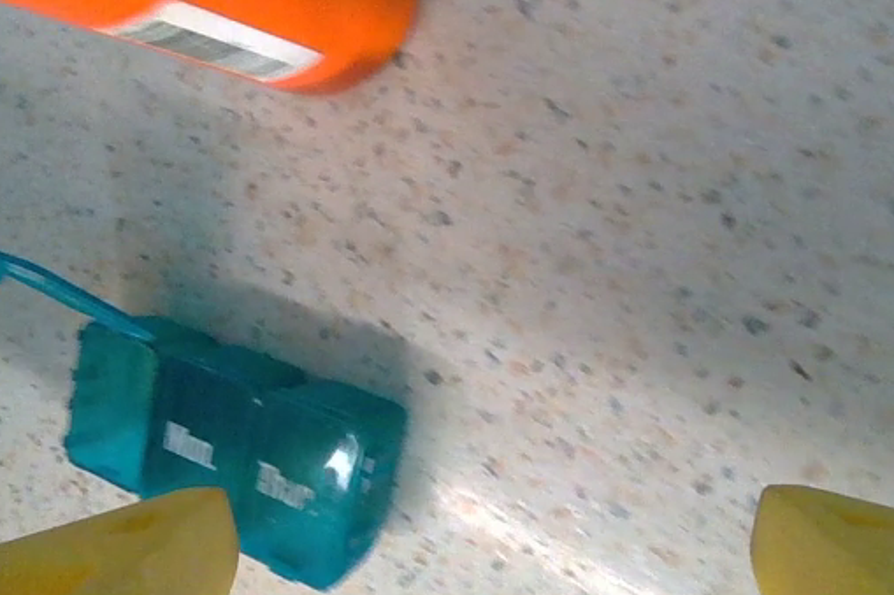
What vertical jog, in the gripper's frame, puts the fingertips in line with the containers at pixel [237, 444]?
down 3.1 cm
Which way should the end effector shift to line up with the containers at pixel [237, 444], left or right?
left
